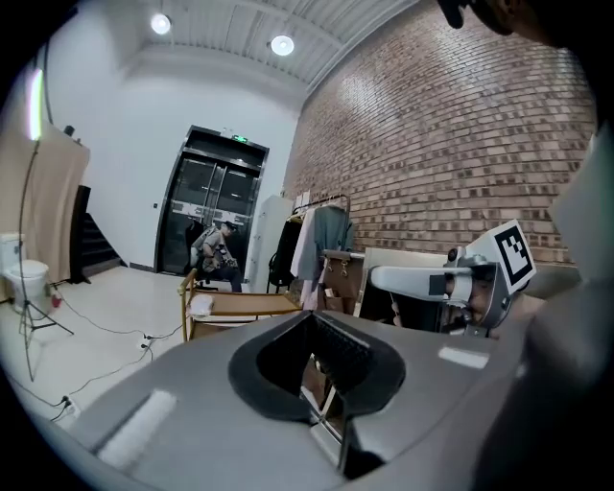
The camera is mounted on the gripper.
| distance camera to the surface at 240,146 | 2.99 m |
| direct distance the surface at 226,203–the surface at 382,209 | 3.23 m |
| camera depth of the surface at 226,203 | 3.05 m |
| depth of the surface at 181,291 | 0.48 m |
